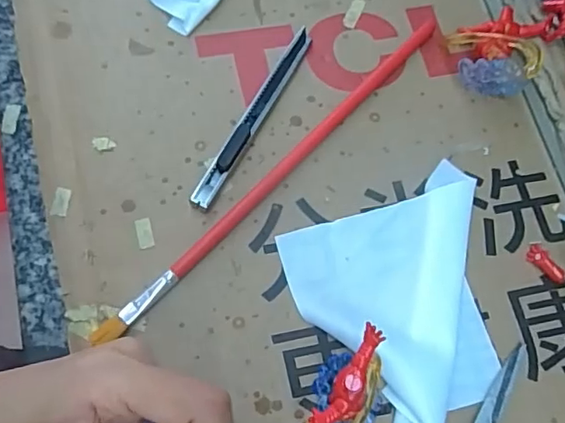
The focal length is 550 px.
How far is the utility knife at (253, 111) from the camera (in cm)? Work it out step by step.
Opposite edges: (308, 33), (195, 208)
True size parallel to the image plane ≈ 11.3 cm
Size in the image = √((308 − 195)² + (208 − 33)²) = 208 px
Depth = focal length × true size ÷ size in the image = 550 × 11.3 ÷ 208 = 29.9 cm
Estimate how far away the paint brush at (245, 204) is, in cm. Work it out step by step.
Opposite edges: (95, 345), (436, 26)
True size parallel to the image plane ≈ 24.9 cm
Size in the image = √((436 − 95)² + (345 − 26)²) = 467 px
Depth = focal length × true size ÷ size in the image = 550 × 24.9 ÷ 467 = 29.3 cm
